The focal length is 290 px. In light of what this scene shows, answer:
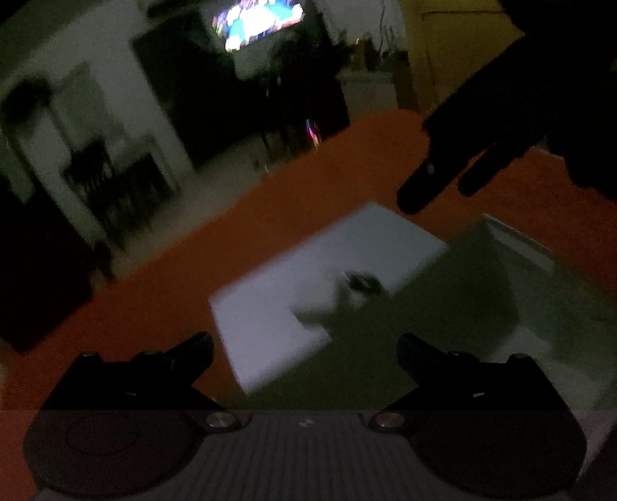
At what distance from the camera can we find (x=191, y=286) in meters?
0.633

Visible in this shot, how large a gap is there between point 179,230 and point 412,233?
211.6 cm

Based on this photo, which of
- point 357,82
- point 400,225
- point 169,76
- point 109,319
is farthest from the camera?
point 169,76

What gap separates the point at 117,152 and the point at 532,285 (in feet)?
11.529

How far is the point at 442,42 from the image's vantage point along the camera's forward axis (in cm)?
69.3

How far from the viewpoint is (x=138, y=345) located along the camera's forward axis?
21.92 inches

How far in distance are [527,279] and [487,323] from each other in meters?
0.088

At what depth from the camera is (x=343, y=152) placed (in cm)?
87.3

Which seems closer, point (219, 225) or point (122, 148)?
point (219, 225)

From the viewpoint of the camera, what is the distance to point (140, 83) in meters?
2.302

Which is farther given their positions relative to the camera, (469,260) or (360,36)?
(360,36)

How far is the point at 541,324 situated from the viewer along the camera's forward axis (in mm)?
281

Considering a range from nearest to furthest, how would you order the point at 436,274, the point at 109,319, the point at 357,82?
the point at 436,274
the point at 109,319
the point at 357,82

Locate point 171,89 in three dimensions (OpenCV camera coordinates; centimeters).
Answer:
(-149.5, -208.1, 246.0)

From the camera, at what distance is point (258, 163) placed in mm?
2509

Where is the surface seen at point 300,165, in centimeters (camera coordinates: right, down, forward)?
(-2.7, -36.5, 89.5)

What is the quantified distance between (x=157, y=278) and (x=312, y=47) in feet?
5.917

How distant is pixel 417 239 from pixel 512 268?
17.8 cm

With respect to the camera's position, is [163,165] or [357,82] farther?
[163,165]

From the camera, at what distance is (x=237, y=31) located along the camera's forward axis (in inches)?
63.35

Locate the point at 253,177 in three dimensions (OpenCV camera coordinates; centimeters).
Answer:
(-46.6, -85.6, 233.3)

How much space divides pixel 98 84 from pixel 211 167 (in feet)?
5.782

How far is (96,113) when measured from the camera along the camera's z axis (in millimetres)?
2187
